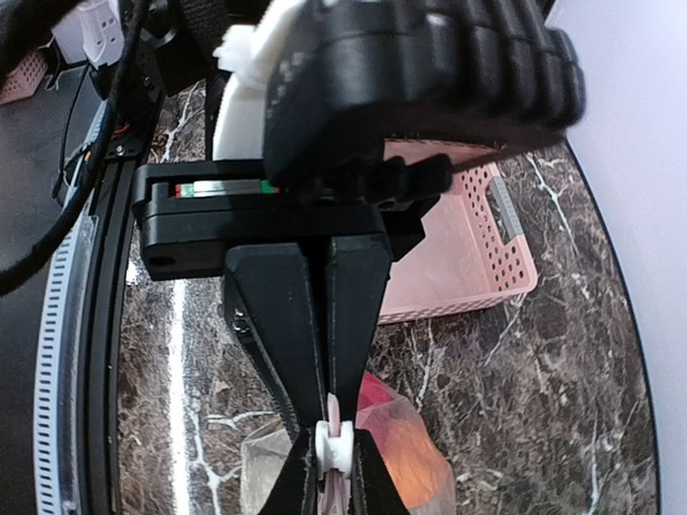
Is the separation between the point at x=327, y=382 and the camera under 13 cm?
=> yes
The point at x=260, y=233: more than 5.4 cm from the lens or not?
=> yes
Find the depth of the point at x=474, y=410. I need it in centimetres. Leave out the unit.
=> 36.8
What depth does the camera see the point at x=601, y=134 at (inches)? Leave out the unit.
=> 19.4
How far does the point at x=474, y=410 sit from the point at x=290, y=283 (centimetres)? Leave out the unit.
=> 36.0
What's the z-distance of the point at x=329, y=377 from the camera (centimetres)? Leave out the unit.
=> 9.8
